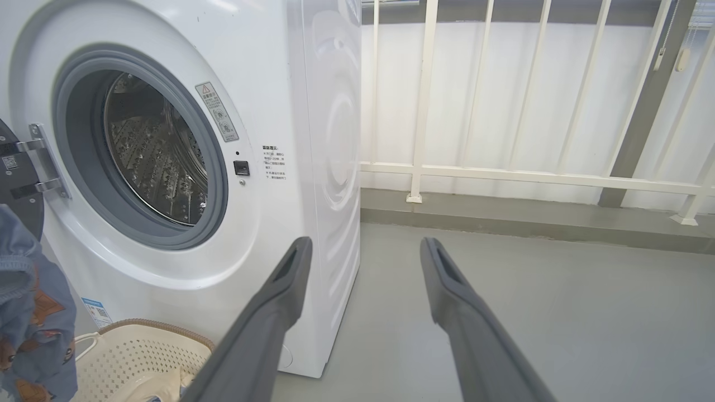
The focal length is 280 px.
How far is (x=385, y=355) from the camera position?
2.045ft

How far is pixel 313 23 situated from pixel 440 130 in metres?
0.888

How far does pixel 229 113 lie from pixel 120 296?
1.606ft

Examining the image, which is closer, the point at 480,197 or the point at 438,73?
the point at 438,73

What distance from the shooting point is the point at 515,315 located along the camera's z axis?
28.65 inches

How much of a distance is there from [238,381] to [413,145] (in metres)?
1.187

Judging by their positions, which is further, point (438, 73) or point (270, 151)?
point (438, 73)

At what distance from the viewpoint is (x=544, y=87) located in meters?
1.004

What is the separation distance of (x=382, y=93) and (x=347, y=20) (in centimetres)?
65.8

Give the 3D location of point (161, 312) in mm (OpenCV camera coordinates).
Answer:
(-395, 226, 553)

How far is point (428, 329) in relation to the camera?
690mm

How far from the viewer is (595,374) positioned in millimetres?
566

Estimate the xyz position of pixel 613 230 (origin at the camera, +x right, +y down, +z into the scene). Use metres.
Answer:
(0.977, 0.110, 1.019)

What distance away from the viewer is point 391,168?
1144mm

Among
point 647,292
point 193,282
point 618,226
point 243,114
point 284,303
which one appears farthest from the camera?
point 618,226

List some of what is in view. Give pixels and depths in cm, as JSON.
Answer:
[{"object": "low kerb", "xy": [530, 214], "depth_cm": 114.6}, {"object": "white barred railing", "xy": [528, 88], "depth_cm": 100.0}]

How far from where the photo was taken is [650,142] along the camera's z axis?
104.8cm

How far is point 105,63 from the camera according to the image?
0.360 m
